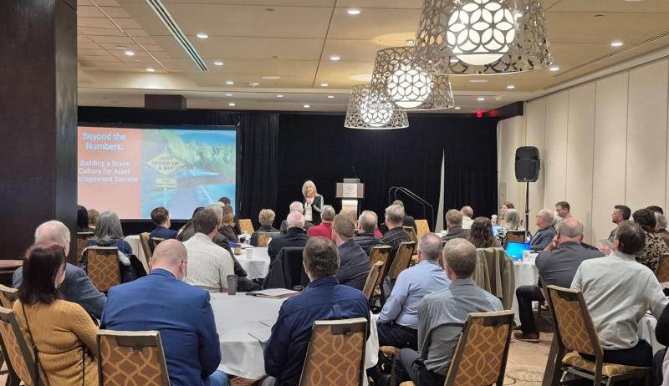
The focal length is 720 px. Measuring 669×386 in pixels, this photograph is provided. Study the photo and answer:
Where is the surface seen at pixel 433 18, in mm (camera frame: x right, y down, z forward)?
(664, -1169, 4801)

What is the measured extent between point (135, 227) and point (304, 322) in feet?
42.8

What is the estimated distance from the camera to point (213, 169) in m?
15.2

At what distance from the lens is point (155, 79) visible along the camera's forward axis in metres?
13.7

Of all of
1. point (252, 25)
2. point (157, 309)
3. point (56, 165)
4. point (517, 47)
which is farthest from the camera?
point (252, 25)

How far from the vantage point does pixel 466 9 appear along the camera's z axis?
466 centimetres

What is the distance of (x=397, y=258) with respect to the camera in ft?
24.1

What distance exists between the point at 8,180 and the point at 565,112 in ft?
31.7

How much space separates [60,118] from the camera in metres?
5.87

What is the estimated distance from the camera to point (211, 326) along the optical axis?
3107mm

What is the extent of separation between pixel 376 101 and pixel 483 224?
392 centimetres

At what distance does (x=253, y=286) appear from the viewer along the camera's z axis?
19.4 ft

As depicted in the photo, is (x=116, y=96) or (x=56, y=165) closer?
(x=56, y=165)

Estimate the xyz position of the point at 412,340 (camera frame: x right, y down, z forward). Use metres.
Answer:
(0.51, 0.96, 4.68)

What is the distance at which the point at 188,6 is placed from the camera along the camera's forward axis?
7.28 metres

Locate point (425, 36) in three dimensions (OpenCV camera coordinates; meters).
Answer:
(0.63, -1.08, 4.94)

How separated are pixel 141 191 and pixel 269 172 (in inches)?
134

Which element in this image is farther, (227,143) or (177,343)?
(227,143)

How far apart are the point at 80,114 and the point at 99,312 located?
13.8m

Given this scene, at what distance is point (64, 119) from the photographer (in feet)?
19.6

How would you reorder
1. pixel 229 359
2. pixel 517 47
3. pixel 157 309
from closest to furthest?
pixel 157 309 < pixel 229 359 < pixel 517 47

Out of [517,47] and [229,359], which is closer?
[229,359]

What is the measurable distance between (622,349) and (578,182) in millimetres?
8197
